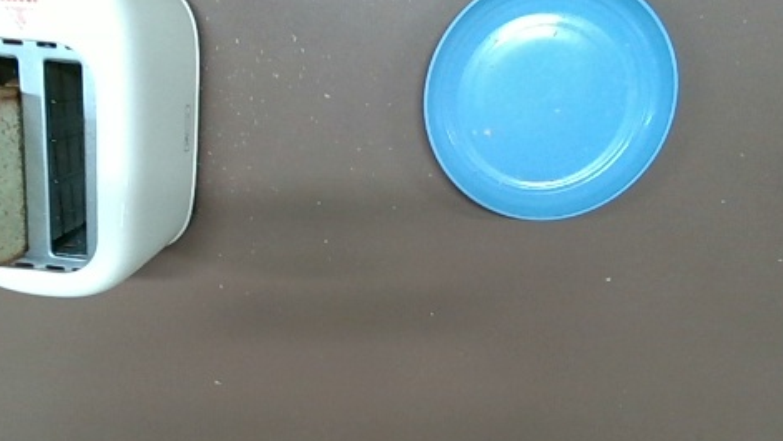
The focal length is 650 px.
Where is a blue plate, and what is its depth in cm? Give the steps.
Position in the image: (551, 92)
Edge pixels: (424, 94), (679, 94)
Apparent size = 679 - 424 = 255 px
Actual size: about 19.9 cm
Distance from the camera = focal length * actual size / apparent size = 650 * 19.9 / 255 = 50.7 cm
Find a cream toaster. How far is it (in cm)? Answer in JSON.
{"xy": [140, 120], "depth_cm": 41.7}
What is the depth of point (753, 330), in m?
0.581
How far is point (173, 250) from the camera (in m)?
0.597
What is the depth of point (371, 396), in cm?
62.7
